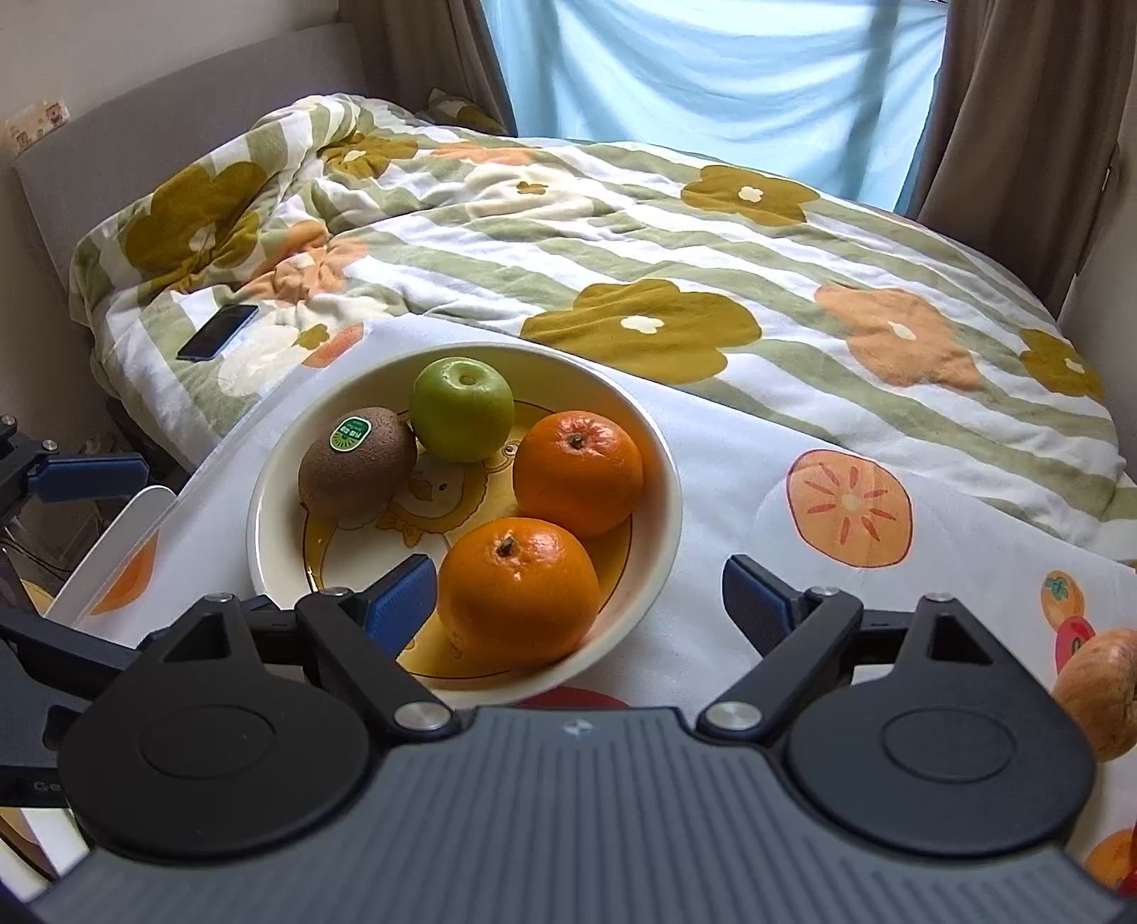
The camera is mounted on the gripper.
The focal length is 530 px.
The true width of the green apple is 5 cm.
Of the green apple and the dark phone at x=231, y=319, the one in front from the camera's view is the green apple.
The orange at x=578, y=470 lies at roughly 22 cm from the camera.
